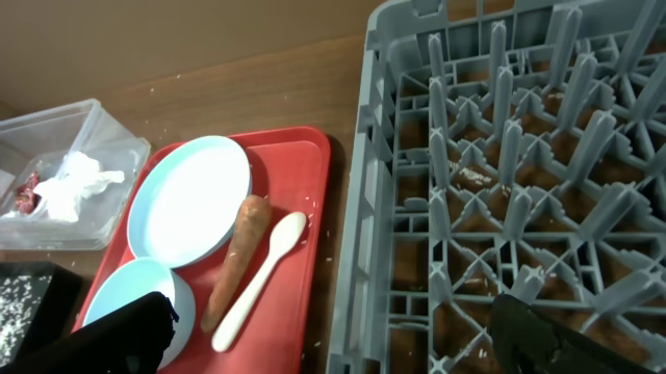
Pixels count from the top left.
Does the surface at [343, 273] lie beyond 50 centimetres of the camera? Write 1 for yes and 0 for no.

0

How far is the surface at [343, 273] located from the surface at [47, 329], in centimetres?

roughly 41.3 centimetres

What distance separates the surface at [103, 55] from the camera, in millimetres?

Approximately 611 millimetres.

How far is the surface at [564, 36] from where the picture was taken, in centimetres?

It's 27.6 centimetres away.

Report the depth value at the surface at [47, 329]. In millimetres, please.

I'd estimate 404 millimetres.

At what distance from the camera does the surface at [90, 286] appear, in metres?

Approximately 0.440 metres.

